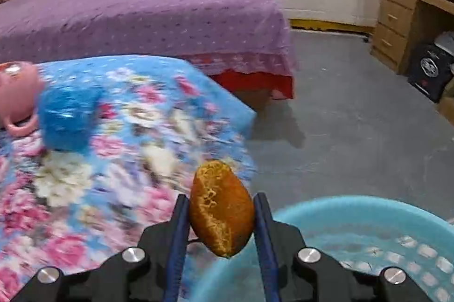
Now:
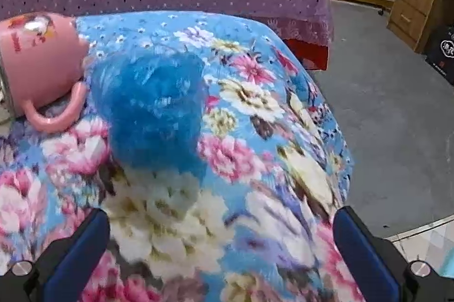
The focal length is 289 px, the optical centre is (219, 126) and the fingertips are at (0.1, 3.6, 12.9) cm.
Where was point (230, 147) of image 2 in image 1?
[111, 140]
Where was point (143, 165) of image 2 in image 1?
[59, 150]
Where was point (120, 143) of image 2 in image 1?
[47, 138]
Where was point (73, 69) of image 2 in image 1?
[35, 98]
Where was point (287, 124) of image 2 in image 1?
[159, 129]
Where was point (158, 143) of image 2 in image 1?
[65, 138]
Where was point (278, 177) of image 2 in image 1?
[133, 158]
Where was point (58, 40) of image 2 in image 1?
[25, 79]
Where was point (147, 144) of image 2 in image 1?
[60, 138]
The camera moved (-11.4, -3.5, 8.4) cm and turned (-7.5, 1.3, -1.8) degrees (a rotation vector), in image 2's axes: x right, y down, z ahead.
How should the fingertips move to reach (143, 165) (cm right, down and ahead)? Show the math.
Match in image 1: (59, 150)
Lens distortion: too large to triangulate
Depth ≈ 14.9 cm
Right of the camera = (x − centre x) × depth ÷ focal length = (143 − 219) × 14.9 ÷ 289 = -3.9 cm
Down from the camera = (y − centre y) × depth ÷ focal length = (165 − 126) × 14.9 ÷ 289 = 2.0 cm
From the fingertips = (right, down, depth) − fingertips = (-3.9, 2.0, 14.9) − (0.1, 3.6, 12.9) = (-4.0, -1.6, 2.0) cm
Would the fingertips close on that exact spot? no
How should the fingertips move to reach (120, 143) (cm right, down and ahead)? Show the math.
Match in image 1: (47, 138)
Lens distortion: too large to triangulate
Depth ≈ 14.2 cm
Right of the camera ≈ -5.1 cm
Down from the camera ≈ 0.9 cm
From the fingertips = (right, down, depth) − fingertips = (-5.1, 0.9, 14.2) − (0.1, 3.6, 12.9) = (-5.2, -2.7, 1.3) cm
Would the fingertips close on that exact spot? no
